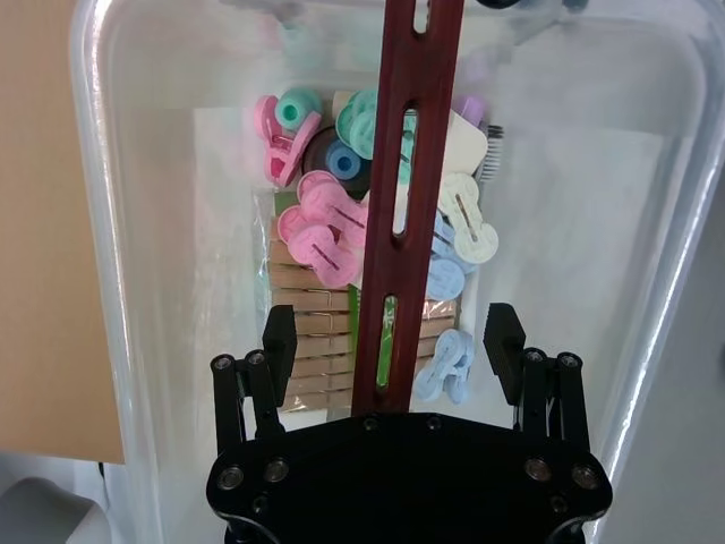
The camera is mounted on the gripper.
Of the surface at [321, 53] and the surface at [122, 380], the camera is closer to the surface at [122, 380].
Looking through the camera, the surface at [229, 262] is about 28.4 centimeters away.
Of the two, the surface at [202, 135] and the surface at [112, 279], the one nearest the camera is the surface at [112, 279].
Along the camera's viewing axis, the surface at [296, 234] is 24.0 centimeters out.
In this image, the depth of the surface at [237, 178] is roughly 26.6 centimeters.
